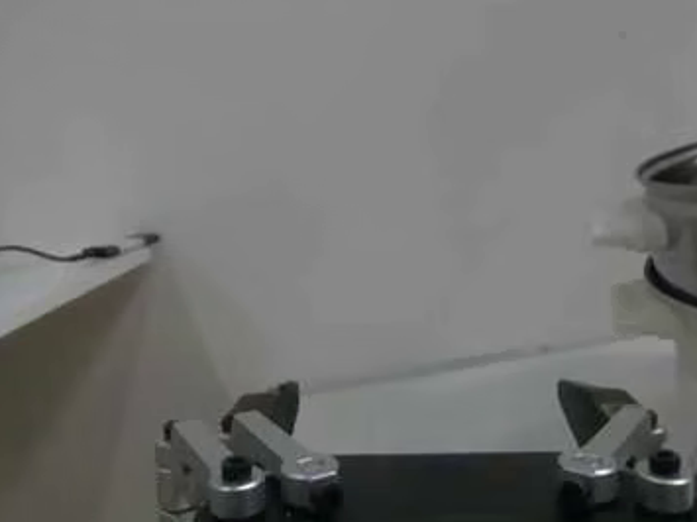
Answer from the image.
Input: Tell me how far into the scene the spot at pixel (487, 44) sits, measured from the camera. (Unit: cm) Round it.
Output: Roughly 65 centimeters from the viewpoint.
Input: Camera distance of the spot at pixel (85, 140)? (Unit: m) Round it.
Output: About 0.75 meters from the camera.
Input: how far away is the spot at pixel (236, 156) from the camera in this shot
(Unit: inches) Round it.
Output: It's roughly 28 inches from the lens.
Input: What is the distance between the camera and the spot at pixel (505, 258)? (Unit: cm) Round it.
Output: Its depth is about 70 centimeters.
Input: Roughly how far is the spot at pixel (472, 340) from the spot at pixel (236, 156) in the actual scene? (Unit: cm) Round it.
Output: approx 34 centimeters
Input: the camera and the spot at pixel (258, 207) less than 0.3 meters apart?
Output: No.
